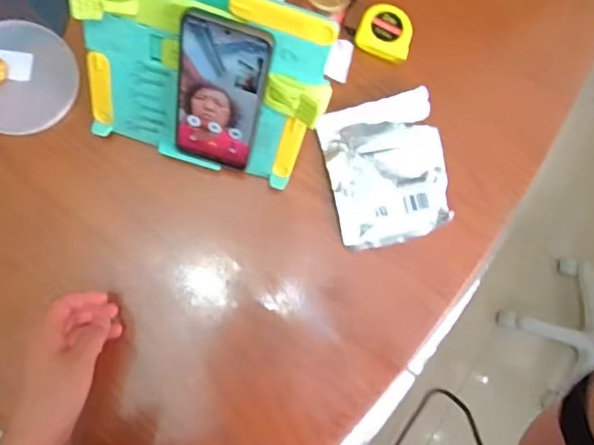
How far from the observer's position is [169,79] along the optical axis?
0.463 metres

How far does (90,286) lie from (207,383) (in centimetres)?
15.2

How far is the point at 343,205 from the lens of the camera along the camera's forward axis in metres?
0.541

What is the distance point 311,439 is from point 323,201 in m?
0.244

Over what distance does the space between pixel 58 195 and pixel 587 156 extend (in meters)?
1.374

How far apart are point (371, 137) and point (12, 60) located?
1.230ft

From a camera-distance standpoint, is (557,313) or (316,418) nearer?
(316,418)

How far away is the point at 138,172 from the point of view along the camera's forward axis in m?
0.527

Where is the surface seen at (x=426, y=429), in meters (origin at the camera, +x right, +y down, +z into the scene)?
(0.289, 0.463, 1.133)

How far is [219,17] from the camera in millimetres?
392

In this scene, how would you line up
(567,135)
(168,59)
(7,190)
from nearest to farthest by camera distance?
(168,59)
(7,190)
(567,135)

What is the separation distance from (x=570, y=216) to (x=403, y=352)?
1.135 meters

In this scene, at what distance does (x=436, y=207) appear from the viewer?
0.545m

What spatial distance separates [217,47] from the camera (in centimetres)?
40.9

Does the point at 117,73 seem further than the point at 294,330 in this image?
No

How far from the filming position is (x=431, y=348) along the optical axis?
1.805 ft

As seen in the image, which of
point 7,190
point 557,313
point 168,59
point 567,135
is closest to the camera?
point 168,59

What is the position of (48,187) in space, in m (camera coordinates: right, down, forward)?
(-0.253, -0.036, 0.521)

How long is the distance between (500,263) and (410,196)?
1.039 metres

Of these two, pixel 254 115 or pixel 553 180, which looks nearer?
pixel 254 115

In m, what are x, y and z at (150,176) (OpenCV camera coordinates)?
(-0.152, -0.047, 0.529)

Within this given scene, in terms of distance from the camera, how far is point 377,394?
1.736ft

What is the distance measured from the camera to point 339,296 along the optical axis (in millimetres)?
545
